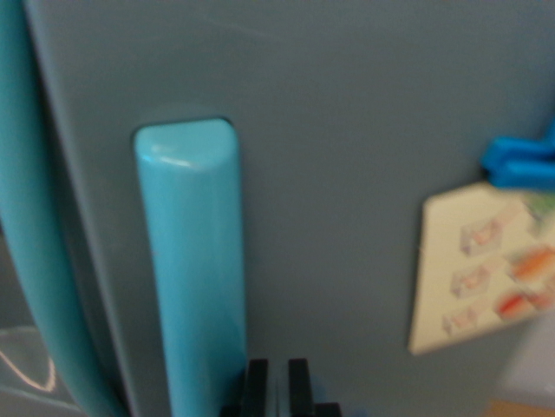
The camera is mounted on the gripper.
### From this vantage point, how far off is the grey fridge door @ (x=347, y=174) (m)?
roughly 0.137 meters

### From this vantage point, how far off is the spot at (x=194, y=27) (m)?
roughly 0.107 meters

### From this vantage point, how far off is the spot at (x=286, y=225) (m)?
roughly 0.142 meters

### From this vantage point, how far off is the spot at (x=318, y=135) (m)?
roughly 0.128 meters

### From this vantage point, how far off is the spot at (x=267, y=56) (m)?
roughly 0.114 meters

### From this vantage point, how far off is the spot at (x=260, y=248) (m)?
roughly 0.144 meters

